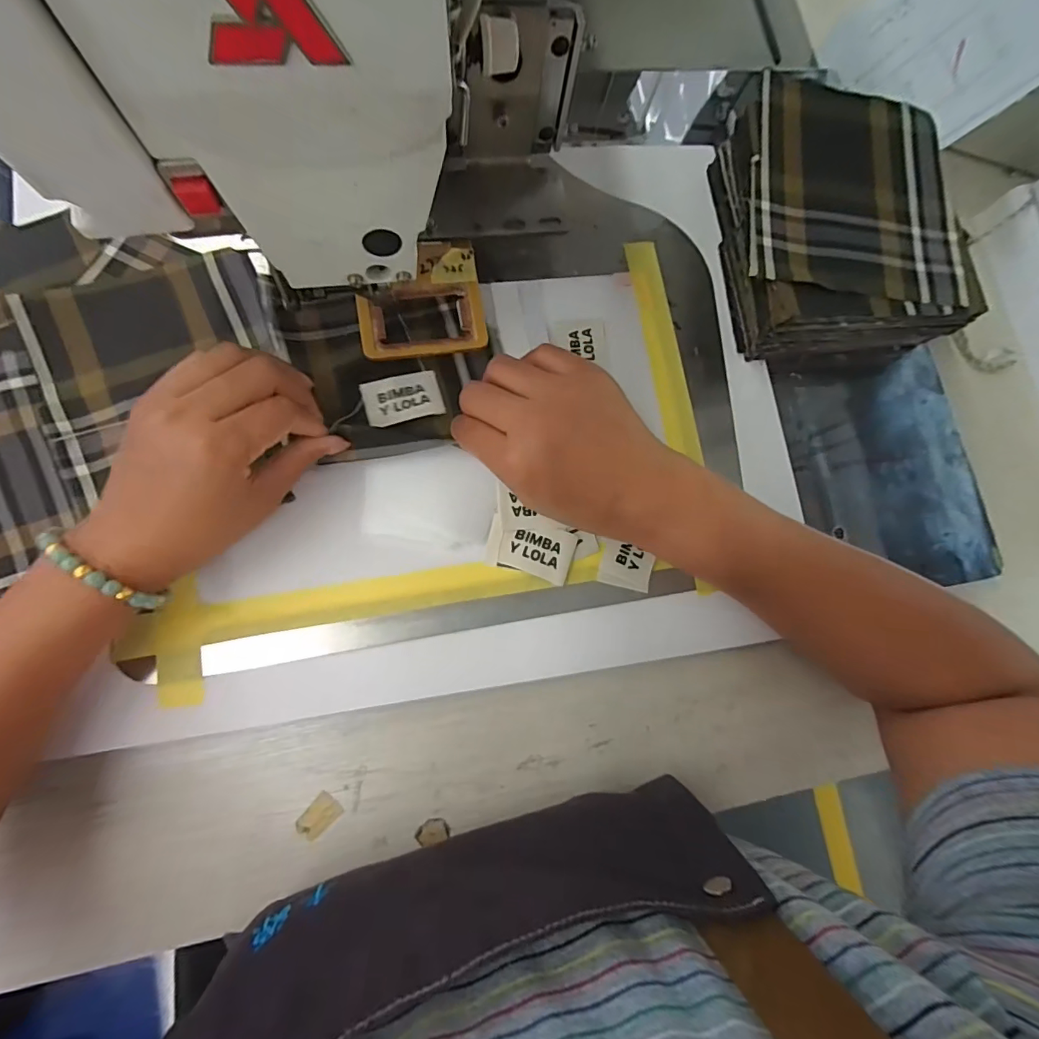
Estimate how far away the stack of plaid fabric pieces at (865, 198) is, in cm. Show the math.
Edge pixels: (795, 72), (795, 360)
True size ≈ 21.2 cm
Size in pixels = 360 − 72 = 288 px
Focal length ≈ 480 px
Distance from the camera = focal length × true size / size in pixels = 480 × 21.2 / 288 = 35.3 cm
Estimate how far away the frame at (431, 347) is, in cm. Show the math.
Edge pixels: (359, 330), (485, 312)
True size ≈ 8.4 cm
Size in pixels = √((485 − 359)² + (330 − 312)²) = 127 px
Distance from the camera = focal length × true size / size in pixels = 480 × 8.4 / 127 = 31.7 cm
